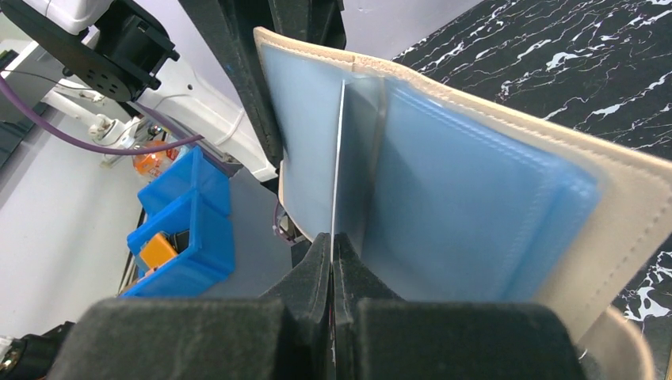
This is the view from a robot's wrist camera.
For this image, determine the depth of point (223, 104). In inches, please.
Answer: Depth: 17.4 in.
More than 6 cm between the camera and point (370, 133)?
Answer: Yes.
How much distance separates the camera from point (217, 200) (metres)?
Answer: The depth is 0.742 m.
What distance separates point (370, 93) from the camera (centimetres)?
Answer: Maybe 11.8 cm.
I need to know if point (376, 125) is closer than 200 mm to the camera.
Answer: Yes.
